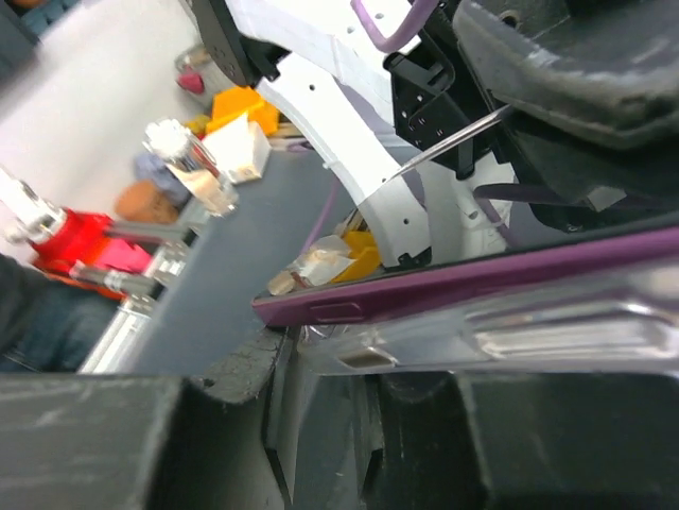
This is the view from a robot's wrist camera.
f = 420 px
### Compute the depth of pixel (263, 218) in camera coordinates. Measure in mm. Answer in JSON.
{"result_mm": 757}

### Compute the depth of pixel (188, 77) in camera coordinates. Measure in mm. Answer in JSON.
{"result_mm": 2301}

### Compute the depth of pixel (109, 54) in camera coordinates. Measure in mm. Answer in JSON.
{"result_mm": 2104}

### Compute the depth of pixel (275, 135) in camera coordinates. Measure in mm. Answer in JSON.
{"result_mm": 889}

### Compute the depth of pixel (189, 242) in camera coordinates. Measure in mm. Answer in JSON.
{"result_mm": 794}

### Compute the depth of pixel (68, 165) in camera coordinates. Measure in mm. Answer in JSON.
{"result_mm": 1959}

